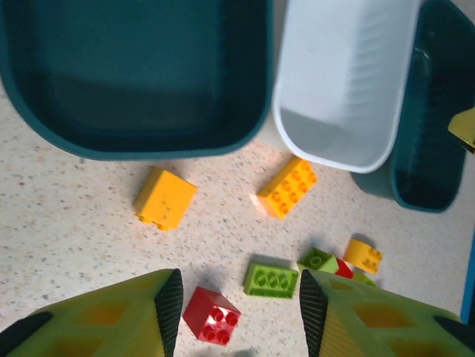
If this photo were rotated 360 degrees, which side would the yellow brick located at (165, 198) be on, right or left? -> left
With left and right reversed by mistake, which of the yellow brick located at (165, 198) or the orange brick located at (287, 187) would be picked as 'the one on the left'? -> the orange brick
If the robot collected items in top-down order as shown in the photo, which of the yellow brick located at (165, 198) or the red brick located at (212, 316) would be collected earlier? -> the yellow brick
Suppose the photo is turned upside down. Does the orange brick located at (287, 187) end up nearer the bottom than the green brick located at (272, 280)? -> yes
